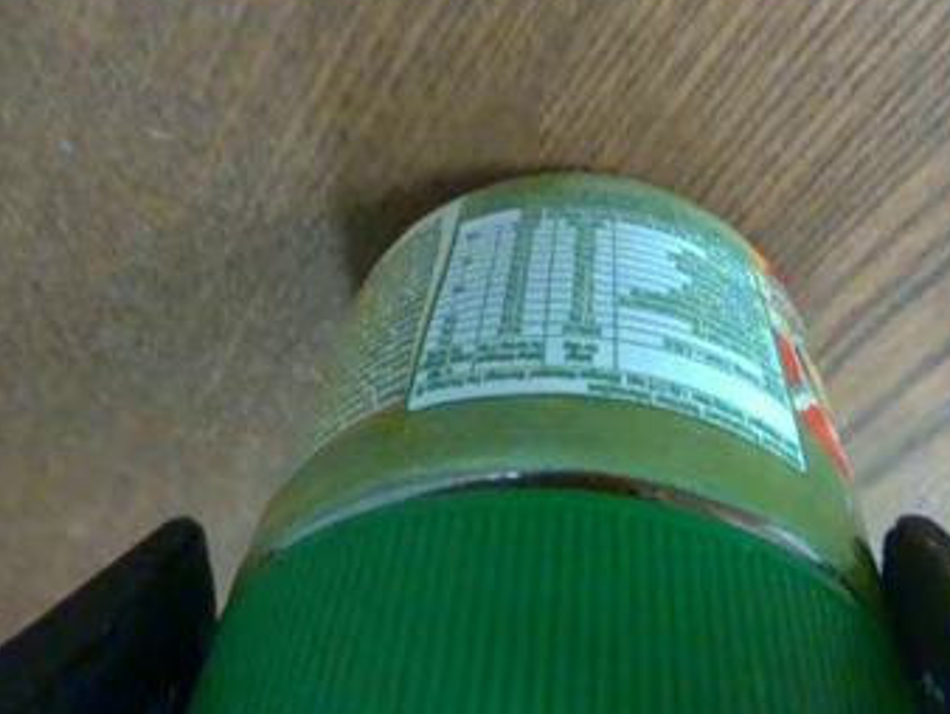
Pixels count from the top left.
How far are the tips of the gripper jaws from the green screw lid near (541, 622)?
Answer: 0.031 metres away.
